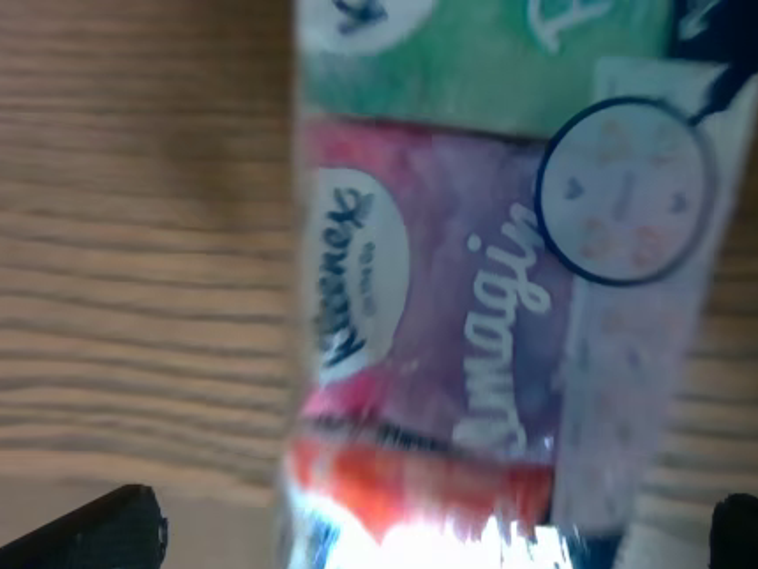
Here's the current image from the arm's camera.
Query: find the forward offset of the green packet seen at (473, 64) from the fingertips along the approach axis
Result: 0.8 inches.
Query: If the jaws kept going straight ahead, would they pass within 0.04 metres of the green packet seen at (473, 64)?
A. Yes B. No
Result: B
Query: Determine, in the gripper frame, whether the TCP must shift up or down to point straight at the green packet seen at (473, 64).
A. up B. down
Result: A
